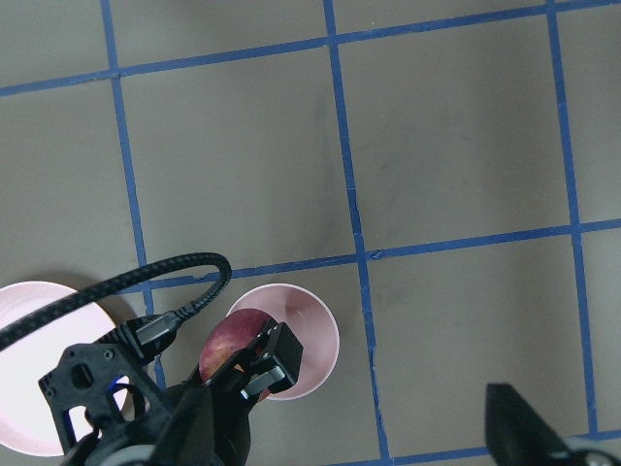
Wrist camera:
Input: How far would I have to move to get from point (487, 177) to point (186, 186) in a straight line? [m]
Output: 0.329m
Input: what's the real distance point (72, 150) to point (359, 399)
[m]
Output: 0.424m
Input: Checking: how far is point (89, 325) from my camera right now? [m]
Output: 0.503m
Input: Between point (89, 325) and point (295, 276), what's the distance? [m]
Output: 0.237m
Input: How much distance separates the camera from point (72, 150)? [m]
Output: 0.500m
